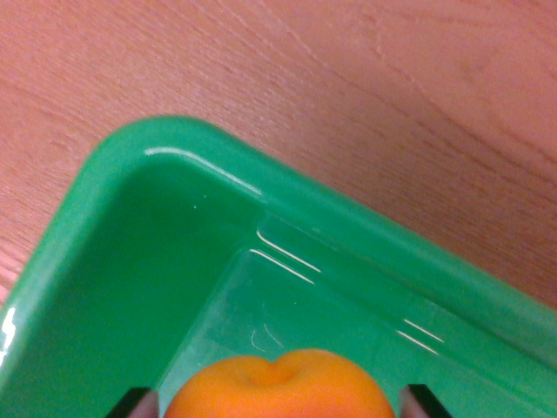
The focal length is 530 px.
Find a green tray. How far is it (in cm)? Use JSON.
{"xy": [188, 252], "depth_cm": 21.6}
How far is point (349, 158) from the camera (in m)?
0.26
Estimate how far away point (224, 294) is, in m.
0.26
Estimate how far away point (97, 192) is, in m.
0.13
